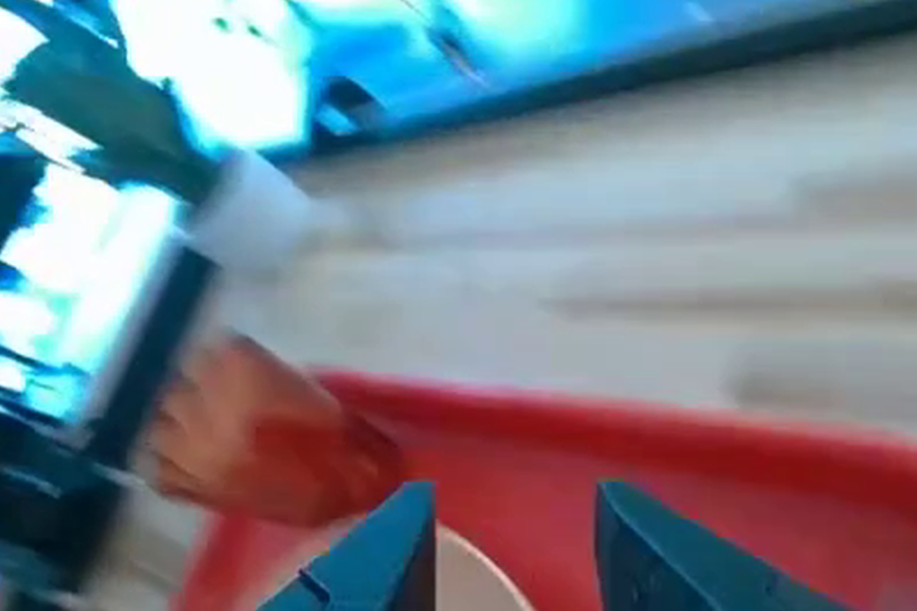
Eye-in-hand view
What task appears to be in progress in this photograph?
Picking up or placing an item
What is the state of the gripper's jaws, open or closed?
The gripper is open.
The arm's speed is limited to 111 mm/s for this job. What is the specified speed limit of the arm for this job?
The arm's speed limit is 111 mm/s.
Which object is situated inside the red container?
A pale, round-edged object
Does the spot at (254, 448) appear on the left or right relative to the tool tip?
left
